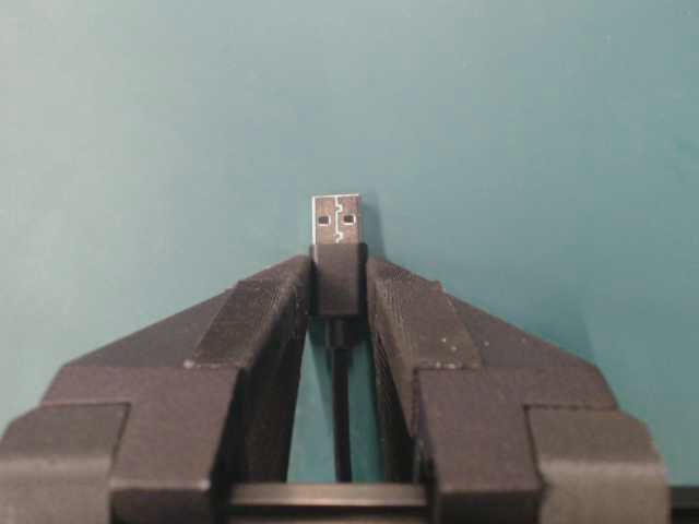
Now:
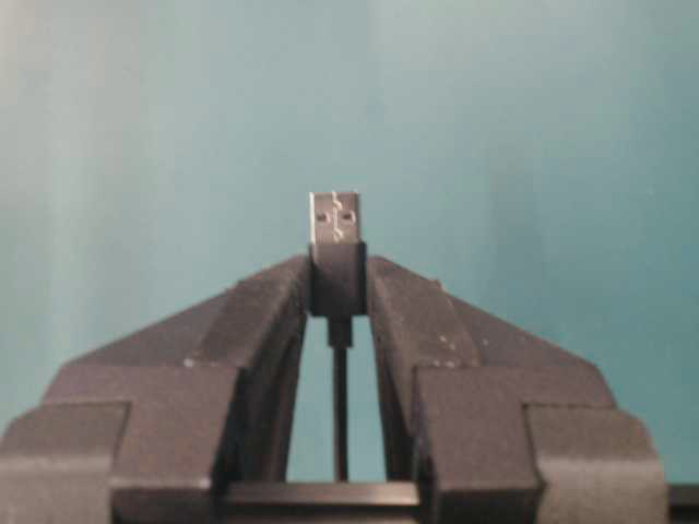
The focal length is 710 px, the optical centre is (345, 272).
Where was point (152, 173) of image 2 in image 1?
out of view
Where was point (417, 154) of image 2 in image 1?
out of view
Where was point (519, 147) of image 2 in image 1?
out of view
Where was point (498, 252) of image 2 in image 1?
out of view
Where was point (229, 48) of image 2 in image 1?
out of view
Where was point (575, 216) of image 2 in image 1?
out of view
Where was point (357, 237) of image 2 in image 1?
moved
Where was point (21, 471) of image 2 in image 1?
on the gripper
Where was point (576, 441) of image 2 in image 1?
on the gripper
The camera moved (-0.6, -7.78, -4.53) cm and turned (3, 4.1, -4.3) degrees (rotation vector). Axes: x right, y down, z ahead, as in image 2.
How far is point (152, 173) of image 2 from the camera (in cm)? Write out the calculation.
In image 1: out of view, so can't triangulate
Depth by eye ≈ 23.7 cm
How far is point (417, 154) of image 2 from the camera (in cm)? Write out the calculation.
In image 1: out of view, so can't triangulate
Depth by eye ≈ 23.6 cm
